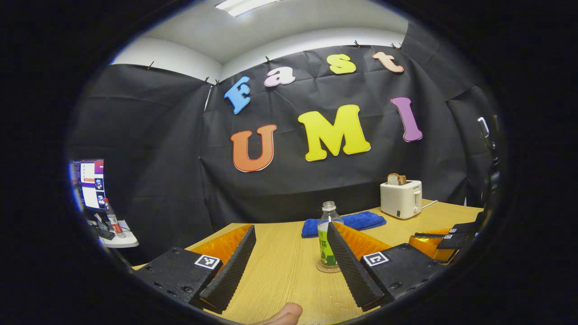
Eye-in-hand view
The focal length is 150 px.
Input: Locate the worktop and estimate the distance from the camera (centimetres).
Output: (280, 271), 27 cm
